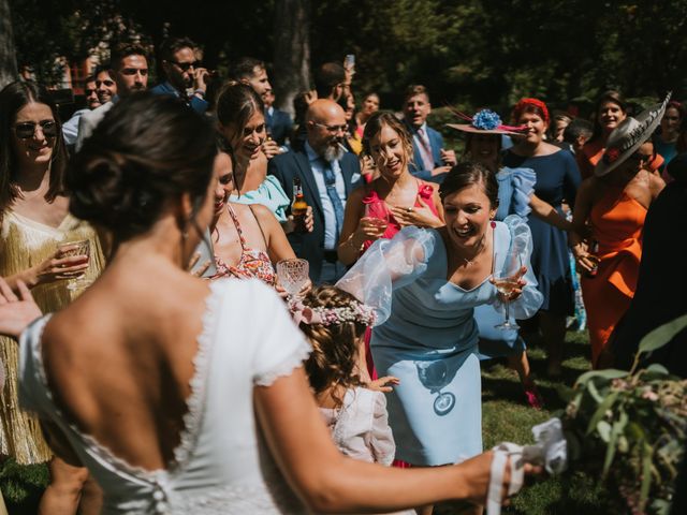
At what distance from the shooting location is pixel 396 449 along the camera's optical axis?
4.31m

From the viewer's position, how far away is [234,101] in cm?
476

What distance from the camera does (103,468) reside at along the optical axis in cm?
179

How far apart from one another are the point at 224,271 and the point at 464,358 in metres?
1.40

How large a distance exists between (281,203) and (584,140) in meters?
5.65

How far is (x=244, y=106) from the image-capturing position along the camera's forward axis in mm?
4719

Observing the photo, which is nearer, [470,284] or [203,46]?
[470,284]

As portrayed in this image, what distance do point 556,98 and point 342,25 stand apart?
8796 millimetres

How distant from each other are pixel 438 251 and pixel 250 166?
1747 mm

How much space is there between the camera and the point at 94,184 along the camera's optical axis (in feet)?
5.49

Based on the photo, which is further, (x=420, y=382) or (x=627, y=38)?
(x=627, y=38)

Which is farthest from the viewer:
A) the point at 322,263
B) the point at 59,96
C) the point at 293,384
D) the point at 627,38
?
the point at 627,38

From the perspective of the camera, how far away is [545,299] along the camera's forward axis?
22.5 ft

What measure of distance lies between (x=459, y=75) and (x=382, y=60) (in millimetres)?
4554

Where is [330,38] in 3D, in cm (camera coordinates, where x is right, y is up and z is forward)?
(-49, 803, 3022)

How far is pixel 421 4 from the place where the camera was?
31703 mm

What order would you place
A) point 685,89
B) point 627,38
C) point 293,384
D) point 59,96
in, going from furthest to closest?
point 627,38 → point 59,96 → point 685,89 → point 293,384

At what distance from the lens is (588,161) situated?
7797mm

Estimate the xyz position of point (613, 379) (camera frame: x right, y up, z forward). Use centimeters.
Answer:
(67, -30, 205)

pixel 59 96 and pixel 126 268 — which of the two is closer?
pixel 126 268

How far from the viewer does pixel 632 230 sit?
19.9ft

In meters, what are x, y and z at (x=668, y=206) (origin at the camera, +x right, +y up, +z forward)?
(1.49, 0.23, 3.80)

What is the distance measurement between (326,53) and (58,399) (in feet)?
97.9
